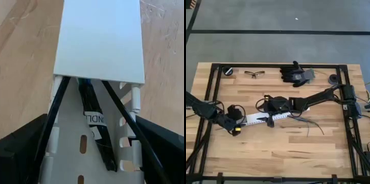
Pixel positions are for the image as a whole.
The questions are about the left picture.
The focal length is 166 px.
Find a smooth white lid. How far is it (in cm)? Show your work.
Position in the image: (100, 38)
Opposite edges: (58, 43), (141, 43)
Apparent span = 141 - 58 = 83 px
Physical span: about 4.7 cm
Distance = focal length * physical span / apparent span = 166 * 4.7 / 83 = 9.4 cm
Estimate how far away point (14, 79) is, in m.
0.15
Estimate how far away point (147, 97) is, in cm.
14.8
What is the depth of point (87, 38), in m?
0.09
